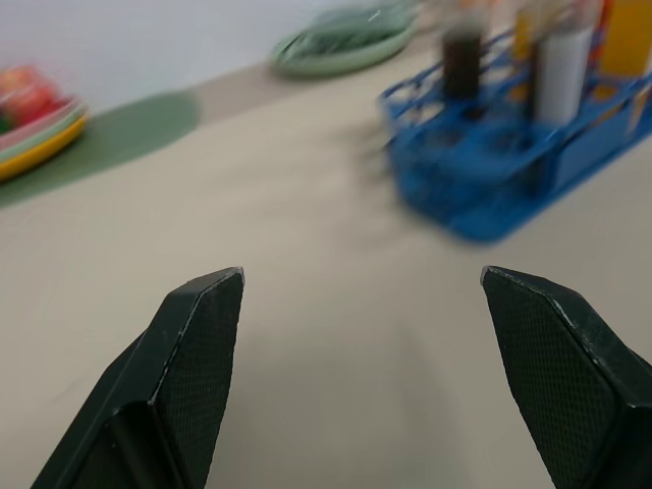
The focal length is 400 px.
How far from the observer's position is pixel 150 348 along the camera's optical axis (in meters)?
0.065

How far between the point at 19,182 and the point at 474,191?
474 millimetres

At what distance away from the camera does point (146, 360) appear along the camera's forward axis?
63mm

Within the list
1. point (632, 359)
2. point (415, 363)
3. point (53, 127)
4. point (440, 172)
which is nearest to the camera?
point (632, 359)

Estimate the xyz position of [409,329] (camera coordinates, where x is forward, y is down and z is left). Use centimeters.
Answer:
(17.4, 3.7, -3.5)

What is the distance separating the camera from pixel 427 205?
240mm

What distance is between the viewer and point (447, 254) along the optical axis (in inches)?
8.47

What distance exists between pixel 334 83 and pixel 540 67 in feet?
0.977

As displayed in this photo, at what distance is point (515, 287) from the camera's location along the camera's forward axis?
0.087 meters

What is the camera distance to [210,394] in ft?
0.247

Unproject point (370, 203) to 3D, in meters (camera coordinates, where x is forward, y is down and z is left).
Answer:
(0.262, -0.027, -0.028)

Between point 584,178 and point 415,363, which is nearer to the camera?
point 415,363

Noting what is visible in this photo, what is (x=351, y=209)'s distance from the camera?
0.261 m

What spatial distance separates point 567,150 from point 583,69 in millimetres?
39

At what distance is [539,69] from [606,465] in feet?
0.642

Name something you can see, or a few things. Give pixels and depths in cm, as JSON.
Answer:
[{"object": "rack", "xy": [509, 164], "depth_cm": 19.4}]

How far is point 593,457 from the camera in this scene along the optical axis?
0.205ft

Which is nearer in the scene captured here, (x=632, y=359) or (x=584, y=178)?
(x=632, y=359)
